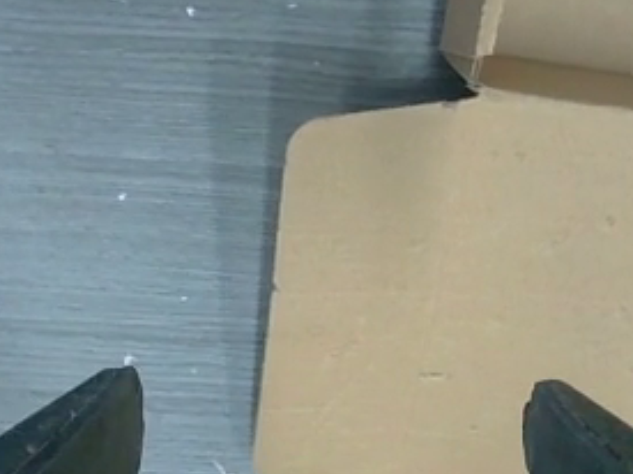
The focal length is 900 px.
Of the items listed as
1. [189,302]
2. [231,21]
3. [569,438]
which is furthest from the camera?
[189,302]

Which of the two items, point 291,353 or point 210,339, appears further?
point 210,339

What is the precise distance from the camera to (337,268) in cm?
30.2

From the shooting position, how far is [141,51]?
1.090 feet

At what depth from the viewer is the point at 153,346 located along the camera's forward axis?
0.356 m

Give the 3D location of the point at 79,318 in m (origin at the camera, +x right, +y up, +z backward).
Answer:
(-0.092, -0.032, -0.353)

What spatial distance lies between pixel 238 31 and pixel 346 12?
40 mm

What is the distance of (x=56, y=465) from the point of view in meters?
0.105

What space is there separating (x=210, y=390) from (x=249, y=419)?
2.0 cm

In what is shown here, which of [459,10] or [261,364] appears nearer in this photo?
[459,10]

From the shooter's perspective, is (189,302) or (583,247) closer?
(583,247)

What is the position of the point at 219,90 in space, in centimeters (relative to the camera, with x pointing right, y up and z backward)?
(-3.5, 5.3, -33.6)

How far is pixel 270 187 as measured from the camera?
1.128 feet

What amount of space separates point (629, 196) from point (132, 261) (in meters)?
0.183

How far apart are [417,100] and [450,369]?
100 millimetres

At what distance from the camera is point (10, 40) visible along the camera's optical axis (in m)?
0.331

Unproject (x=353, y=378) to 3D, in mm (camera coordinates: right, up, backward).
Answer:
(13, -51, -325)

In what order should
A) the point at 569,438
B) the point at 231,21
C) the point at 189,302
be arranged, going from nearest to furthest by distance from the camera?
the point at 569,438, the point at 231,21, the point at 189,302

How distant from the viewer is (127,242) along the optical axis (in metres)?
0.347

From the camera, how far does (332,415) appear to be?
33.4cm

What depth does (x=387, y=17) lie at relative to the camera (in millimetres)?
331

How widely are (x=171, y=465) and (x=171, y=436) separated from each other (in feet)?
0.044

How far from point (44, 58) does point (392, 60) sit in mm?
127
